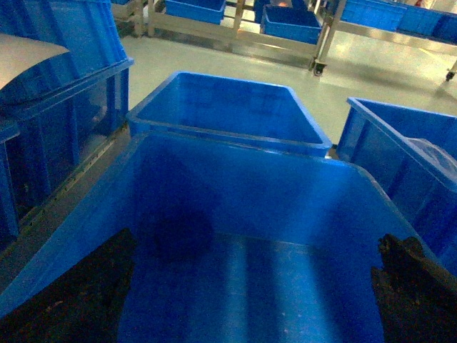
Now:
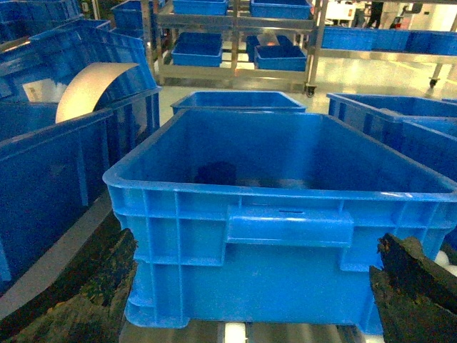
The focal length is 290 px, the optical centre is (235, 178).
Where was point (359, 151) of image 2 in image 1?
hidden
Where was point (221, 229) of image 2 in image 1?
out of view
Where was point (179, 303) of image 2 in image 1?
out of view
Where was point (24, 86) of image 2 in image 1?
out of view
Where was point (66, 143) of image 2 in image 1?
out of view
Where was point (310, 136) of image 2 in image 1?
[327, 193]
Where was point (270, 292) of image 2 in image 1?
out of view
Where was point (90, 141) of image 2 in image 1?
out of view
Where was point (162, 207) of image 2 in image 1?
out of view
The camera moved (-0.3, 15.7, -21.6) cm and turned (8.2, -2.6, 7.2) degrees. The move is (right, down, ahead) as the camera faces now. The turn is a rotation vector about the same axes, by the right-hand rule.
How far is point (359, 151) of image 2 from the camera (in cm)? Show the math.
In image 1: hidden, so can't triangulate
Estimated depth ≈ 44.6 cm
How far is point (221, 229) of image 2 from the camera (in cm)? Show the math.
In image 1: out of view, so can't triangulate
Estimated depth ≈ 24.8 cm
